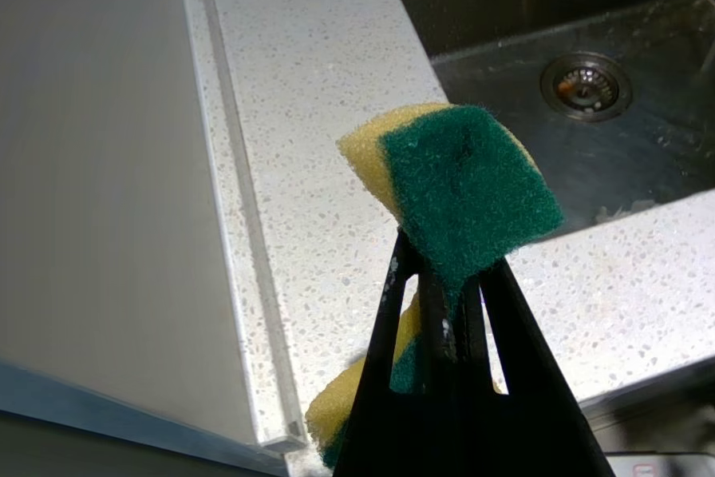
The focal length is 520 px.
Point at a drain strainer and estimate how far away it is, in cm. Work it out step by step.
Pixel: (583, 83)
Endpoints: (541, 87), (630, 87)
Size in pixels = 630 - 541 = 89 px
Real size: about 11.2 cm
Depth = focal length * real size / size in pixels = 520 * 11.2 / 89 = 65.4 cm
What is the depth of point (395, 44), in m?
0.402
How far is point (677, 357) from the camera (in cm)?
29.1
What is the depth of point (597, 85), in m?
0.662
